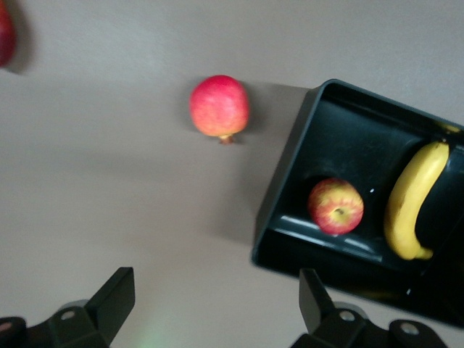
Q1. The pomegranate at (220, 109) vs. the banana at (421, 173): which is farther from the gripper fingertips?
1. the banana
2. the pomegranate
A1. 1.

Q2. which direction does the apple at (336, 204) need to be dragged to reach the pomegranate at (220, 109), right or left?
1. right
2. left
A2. 2.

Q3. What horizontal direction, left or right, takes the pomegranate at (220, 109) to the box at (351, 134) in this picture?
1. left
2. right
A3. 2.

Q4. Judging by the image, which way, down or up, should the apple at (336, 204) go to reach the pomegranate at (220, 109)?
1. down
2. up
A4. 2.

